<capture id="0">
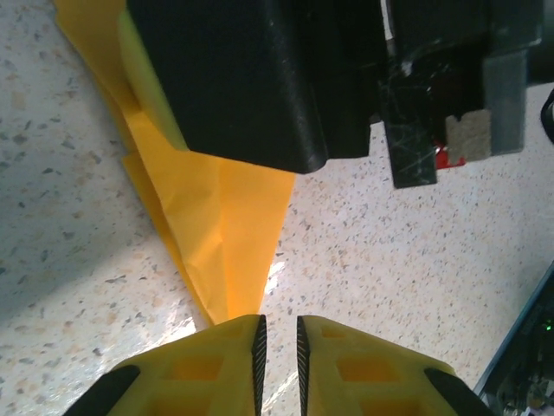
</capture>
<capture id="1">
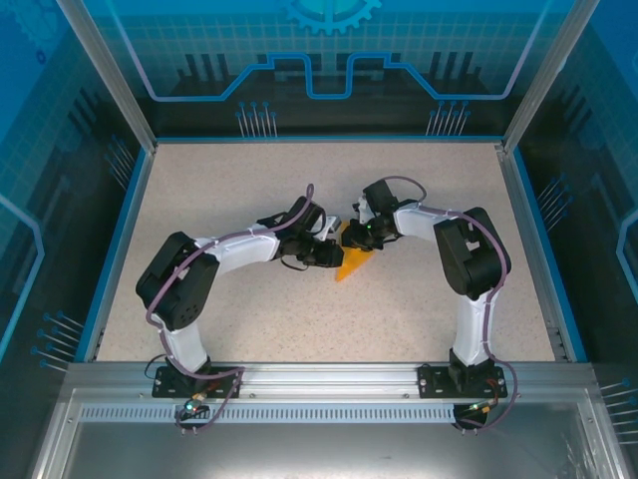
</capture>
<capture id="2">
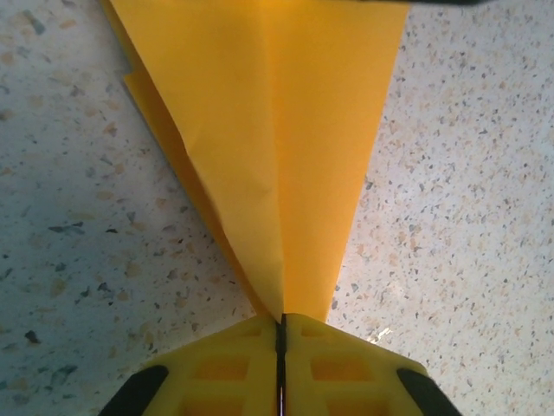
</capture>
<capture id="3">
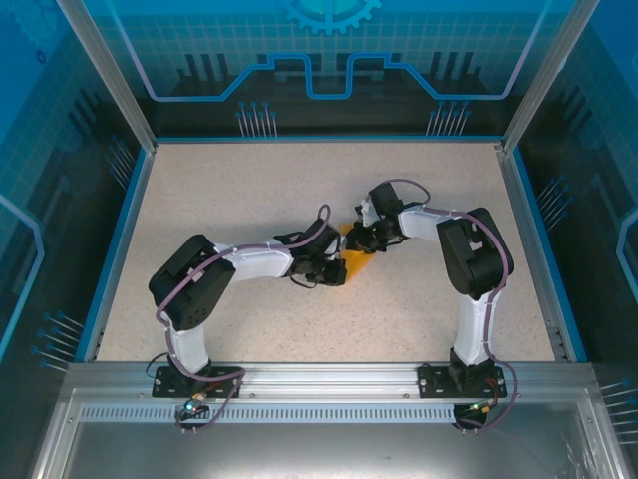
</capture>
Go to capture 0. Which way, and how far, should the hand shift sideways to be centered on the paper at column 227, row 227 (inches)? left 0.9 in
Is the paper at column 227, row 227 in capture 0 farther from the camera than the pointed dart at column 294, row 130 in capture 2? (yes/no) yes
